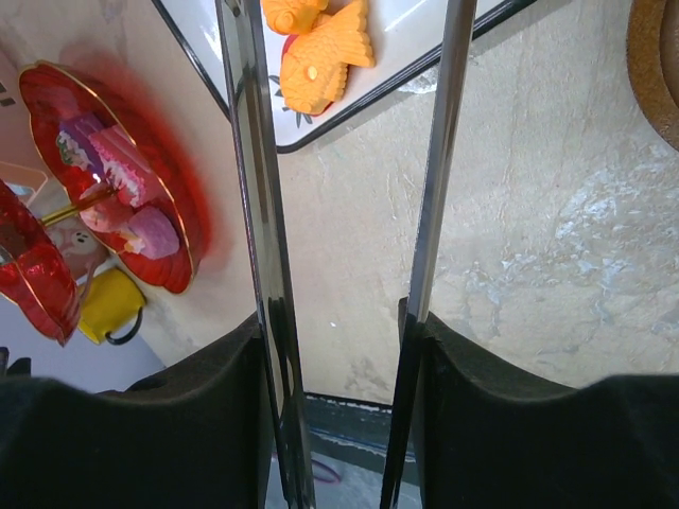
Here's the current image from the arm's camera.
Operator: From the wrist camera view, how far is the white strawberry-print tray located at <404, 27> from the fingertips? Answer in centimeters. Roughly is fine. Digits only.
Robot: 13
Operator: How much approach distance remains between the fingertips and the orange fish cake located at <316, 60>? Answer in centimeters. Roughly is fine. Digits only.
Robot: 12
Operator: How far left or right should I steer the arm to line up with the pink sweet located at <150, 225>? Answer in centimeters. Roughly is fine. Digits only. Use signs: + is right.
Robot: -20
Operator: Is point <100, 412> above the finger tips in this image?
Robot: no
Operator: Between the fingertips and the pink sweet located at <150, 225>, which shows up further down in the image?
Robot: the fingertips
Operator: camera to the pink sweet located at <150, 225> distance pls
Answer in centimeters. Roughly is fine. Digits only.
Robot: 42
